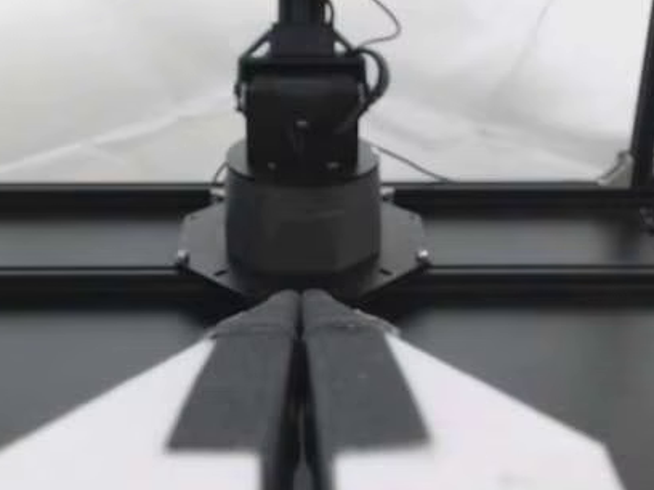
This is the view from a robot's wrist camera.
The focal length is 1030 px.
**Question:** Next: the spot at pixel column 199, row 66 or the spot at pixel column 268, row 109, which is closer to the camera?
**Answer:** spot at pixel column 268, row 109

**Question:** Next: the spot at pixel column 100, row 189 or the spot at pixel column 80, row 124, which is closer to the camera?
**Answer:** spot at pixel column 100, row 189

**Question:** What's the range from the camera to the spot at pixel column 438, row 101, in centimetres? Leave out the unit.
**Answer:** 105.2

